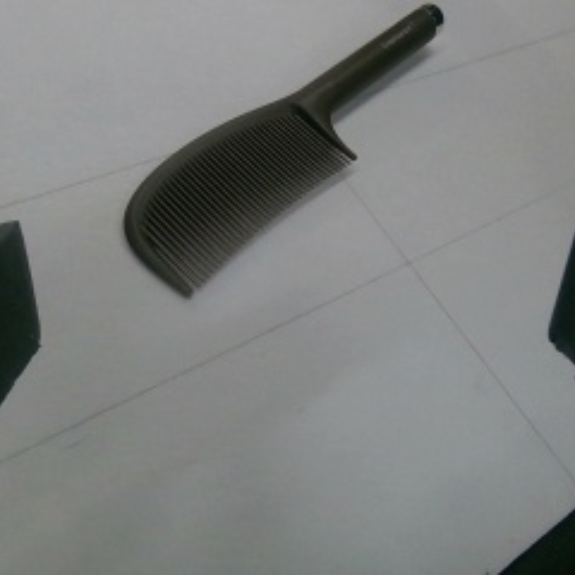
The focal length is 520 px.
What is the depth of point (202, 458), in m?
0.172
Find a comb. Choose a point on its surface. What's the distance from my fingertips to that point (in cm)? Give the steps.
Where the fingertips would meet: at (284, 265), depth ≈ 10.8 cm
Comb: at (228, 185), depth ≈ 22.1 cm
Forward = object depth - fingertip depth = 22.1 - 10.8 = 11.3 cm
Right of the fingertips ≈ -1.9 cm
Down from the fingertips ≈ -3.9 cm
Straight-line distance = sqrt(forward^2 + right^2 + down^2) = sqrt(11.3^2 + (-1.9)^2 + (-3.9)^2) = 12.1 cm
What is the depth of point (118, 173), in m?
0.221
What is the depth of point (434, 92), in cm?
28.0
